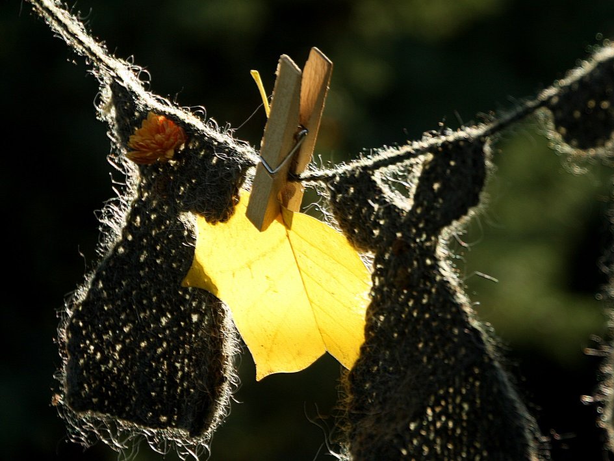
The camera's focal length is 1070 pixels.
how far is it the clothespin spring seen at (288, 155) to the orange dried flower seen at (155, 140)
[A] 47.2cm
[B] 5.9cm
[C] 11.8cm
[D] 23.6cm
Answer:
B
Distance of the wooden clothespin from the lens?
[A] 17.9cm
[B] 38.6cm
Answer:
B
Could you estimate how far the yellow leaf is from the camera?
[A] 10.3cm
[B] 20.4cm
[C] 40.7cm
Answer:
C
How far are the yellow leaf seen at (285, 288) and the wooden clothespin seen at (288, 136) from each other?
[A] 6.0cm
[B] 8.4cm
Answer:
A
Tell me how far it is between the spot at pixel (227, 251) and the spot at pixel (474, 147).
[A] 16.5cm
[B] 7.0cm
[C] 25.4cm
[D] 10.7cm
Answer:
D
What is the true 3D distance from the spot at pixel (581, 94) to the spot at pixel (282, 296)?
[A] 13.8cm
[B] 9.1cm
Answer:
A
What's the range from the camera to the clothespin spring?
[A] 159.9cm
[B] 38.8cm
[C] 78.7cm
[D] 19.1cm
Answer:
B
